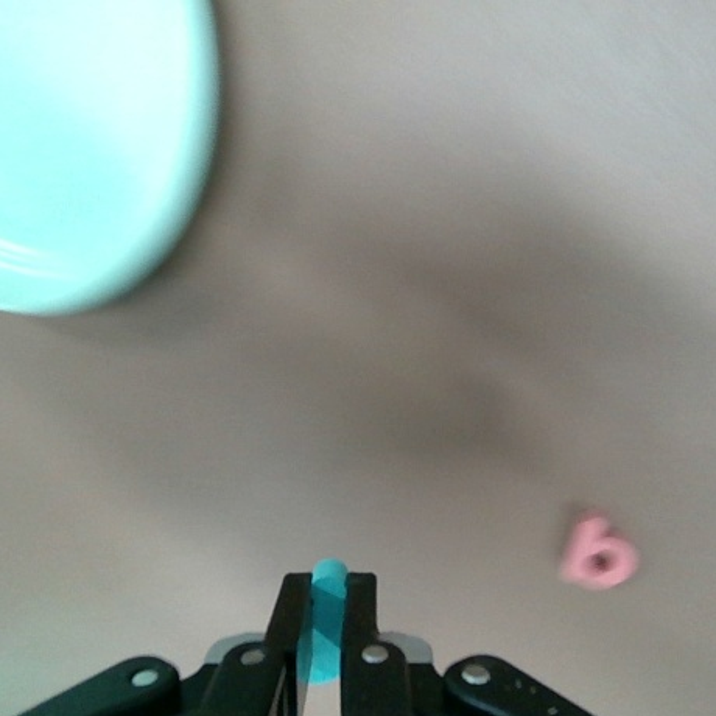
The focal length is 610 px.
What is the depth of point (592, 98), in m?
0.195
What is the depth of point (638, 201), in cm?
20.3
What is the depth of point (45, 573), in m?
0.351
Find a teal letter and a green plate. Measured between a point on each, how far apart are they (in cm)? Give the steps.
Teal letter: pixel (326, 578), depth ≈ 15.6 cm
Green plate: pixel (35, 154), depth ≈ 24.4 cm
Offset across the image ≈ 19.0 cm
Depth offset = 24.4 − 15.6 = 8.8 cm
Distance = √(offset across the image² + depth offset²) = √(19.0² + 8.8²) = 20.9 cm
